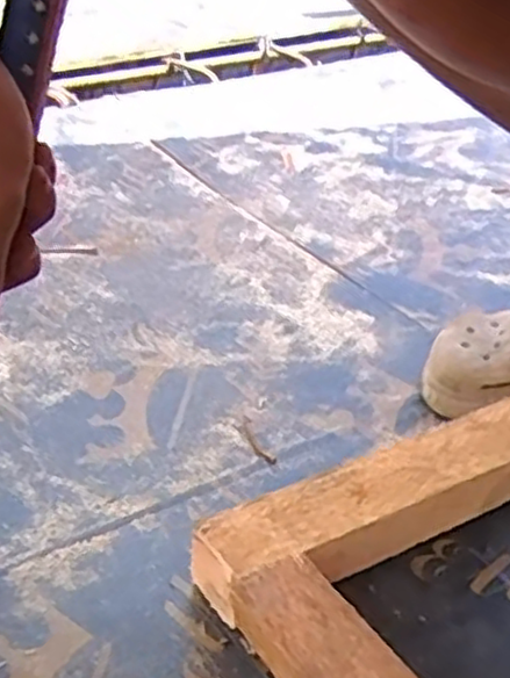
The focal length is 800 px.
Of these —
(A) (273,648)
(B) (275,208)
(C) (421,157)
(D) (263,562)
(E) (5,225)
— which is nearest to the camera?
(E) (5,225)

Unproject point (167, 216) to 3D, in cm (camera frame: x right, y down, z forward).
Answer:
(-9.1, -12.5, 83.9)

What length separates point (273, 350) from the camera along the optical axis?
0.65 m

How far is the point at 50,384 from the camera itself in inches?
22.78

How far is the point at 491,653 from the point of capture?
1.362 ft

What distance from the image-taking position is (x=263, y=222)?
83.4cm

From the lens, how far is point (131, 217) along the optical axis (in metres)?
0.82

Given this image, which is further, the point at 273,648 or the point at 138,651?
the point at 138,651

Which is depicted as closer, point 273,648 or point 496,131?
point 273,648

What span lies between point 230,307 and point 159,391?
0.14 meters

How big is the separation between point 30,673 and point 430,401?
350mm

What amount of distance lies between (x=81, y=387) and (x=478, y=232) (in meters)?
0.46

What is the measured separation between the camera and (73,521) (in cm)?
46.7

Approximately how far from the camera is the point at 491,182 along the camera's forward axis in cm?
94.1

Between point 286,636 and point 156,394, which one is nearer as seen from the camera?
point 286,636

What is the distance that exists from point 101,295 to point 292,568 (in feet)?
1.21

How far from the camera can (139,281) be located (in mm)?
719

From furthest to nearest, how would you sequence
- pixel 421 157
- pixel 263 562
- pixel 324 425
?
1. pixel 421 157
2. pixel 324 425
3. pixel 263 562

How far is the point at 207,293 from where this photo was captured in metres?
0.71

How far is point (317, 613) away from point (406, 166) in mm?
698

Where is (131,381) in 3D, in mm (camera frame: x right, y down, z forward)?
(-92, 32, 591)

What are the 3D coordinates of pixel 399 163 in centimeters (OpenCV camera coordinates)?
(16.4, -20.2, 98.5)

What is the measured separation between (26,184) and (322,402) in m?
0.33
